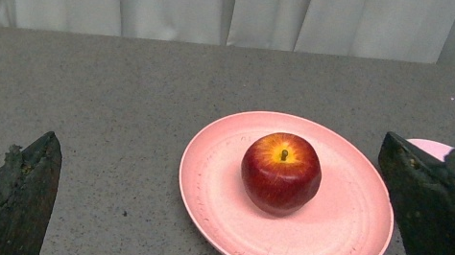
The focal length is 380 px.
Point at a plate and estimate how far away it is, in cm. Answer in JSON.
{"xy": [338, 236], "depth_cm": 39.1}
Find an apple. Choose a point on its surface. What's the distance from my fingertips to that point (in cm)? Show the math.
Where the fingertips would meet: at (219, 144), depth ≈ 10.2 cm
Apple: at (280, 165), depth ≈ 37.7 cm
Forward = object depth - fingertip depth = 37.7 - 10.2 = 27.5 cm
Right of the fingertips ≈ 8.8 cm
Down from the fingertips ≈ 7.1 cm
Total distance = √(forward² + right² + down²) = √(27.5² + 8.8² + 7.1²) = 29.7 cm
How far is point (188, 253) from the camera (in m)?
0.374
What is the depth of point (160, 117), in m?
0.546
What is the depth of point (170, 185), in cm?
44.3
